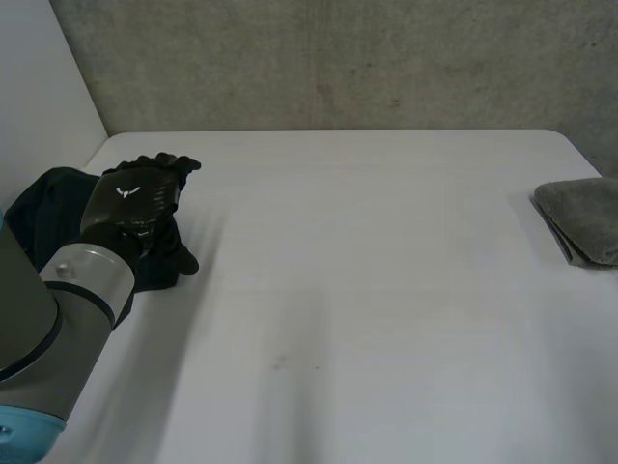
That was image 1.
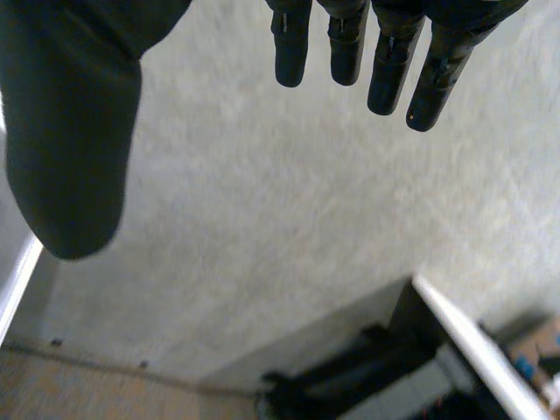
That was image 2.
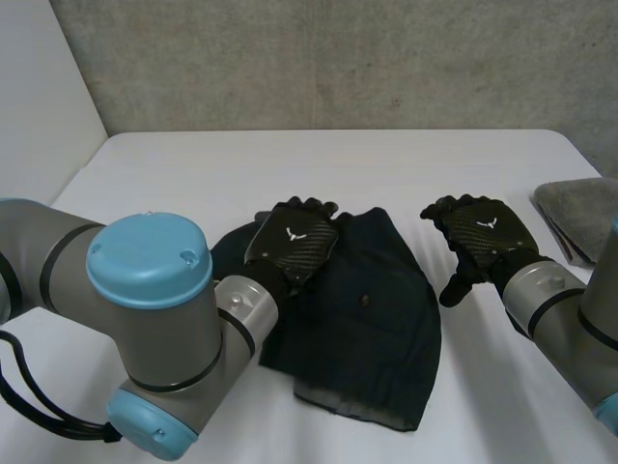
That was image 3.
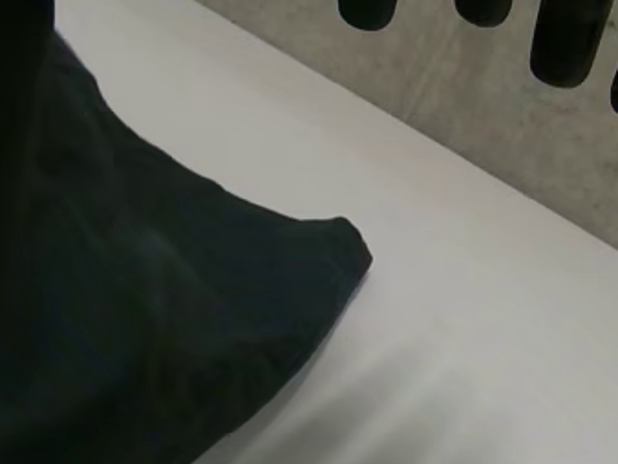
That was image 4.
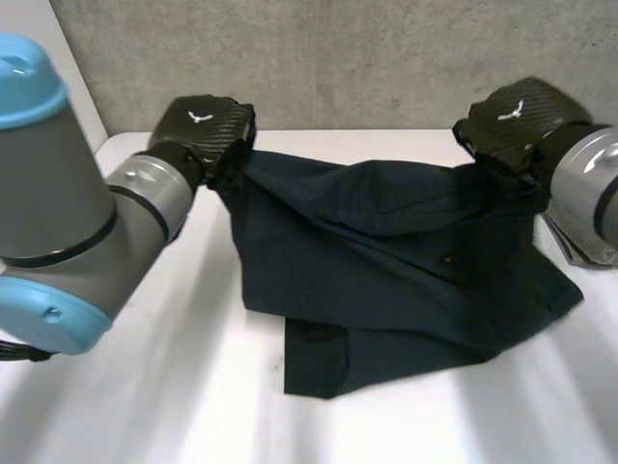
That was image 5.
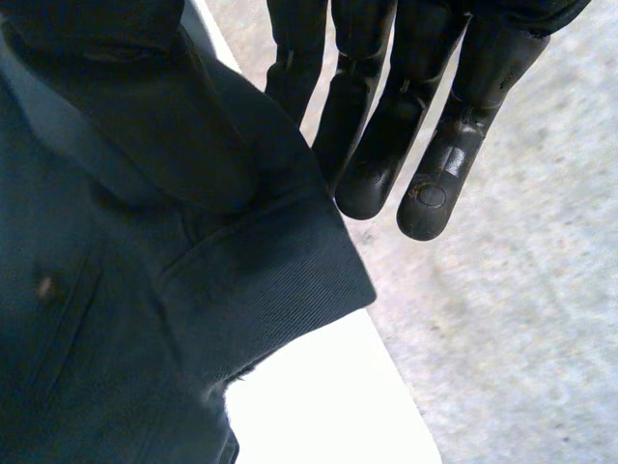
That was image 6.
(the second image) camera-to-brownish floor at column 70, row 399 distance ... 34.3 inches.
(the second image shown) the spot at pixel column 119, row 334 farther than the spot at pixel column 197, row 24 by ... 15.7 inches.
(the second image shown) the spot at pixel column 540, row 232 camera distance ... 45.4 inches.
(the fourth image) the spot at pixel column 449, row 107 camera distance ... 28.1 inches.
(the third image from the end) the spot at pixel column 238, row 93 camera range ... 23.2 inches.
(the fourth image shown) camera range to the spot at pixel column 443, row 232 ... 19.5 inches.
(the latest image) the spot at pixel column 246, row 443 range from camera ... 14.9 inches.
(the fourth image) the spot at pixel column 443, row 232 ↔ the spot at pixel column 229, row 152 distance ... 6.1 inches.
